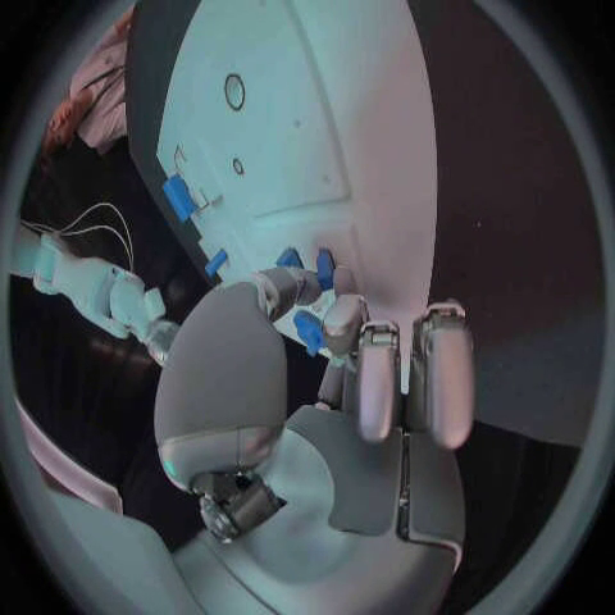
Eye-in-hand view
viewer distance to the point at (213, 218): 21.9 centimetres
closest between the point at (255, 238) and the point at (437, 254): the point at (437, 254)
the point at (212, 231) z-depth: 24.6 centimetres
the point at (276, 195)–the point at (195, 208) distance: 19.1 centimetres
